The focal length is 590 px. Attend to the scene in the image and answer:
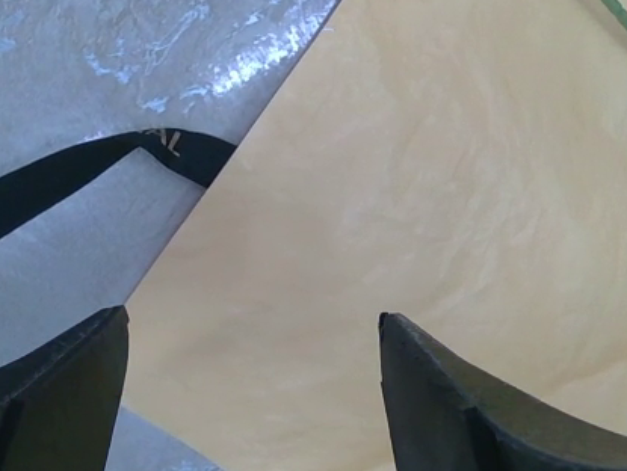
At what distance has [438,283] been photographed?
278 mm

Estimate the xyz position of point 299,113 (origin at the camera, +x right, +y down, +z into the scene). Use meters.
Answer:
(-0.006, -0.052, 0.250)

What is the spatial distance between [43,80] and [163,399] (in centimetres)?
14.7

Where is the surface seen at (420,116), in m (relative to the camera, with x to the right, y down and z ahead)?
(0.047, -0.053, 0.264)

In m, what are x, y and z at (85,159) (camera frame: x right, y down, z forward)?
(-0.094, -0.031, 0.237)

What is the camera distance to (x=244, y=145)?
24.3 centimetres

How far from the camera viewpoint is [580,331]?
296 millimetres

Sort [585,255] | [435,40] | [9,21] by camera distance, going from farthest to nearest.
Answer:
[585,255], [435,40], [9,21]

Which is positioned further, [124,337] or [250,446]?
[250,446]

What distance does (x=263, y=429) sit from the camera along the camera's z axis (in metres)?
0.273

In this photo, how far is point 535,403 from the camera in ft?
0.302

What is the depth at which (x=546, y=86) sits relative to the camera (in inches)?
10.74

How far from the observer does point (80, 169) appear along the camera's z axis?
23.9 cm

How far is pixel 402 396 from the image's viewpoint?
4.88 inches

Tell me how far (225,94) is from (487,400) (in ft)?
0.627

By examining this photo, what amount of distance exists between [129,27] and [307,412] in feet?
0.616

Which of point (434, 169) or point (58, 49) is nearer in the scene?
point (58, 49)

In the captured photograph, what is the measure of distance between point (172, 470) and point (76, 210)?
0.127 metres

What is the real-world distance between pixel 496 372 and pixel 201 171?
0.561 ft

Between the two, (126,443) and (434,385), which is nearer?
(434,385)

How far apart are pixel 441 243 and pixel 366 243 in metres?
0.036

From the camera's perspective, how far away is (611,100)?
28.0 cm

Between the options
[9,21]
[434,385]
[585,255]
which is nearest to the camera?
[434,385]
